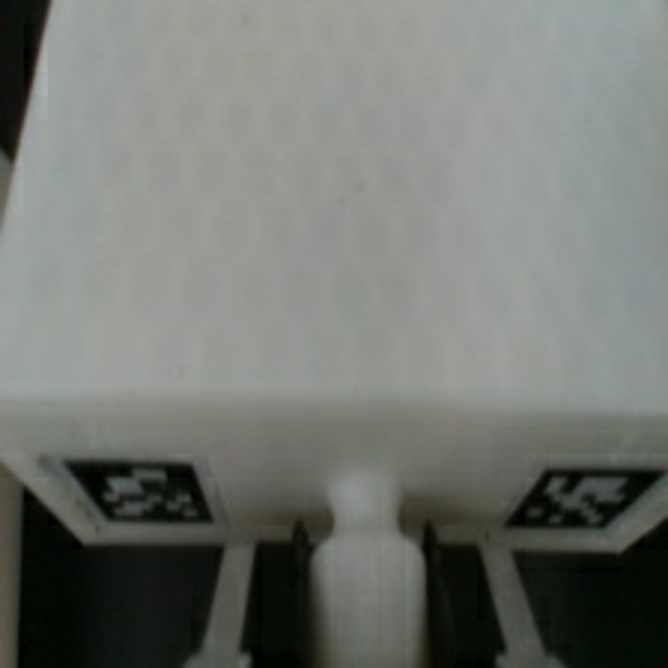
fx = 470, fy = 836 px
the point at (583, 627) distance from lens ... 6in
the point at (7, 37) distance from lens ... 7in
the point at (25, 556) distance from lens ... 5in
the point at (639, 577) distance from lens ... 6in
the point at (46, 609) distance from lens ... 5in
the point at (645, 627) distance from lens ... 6in
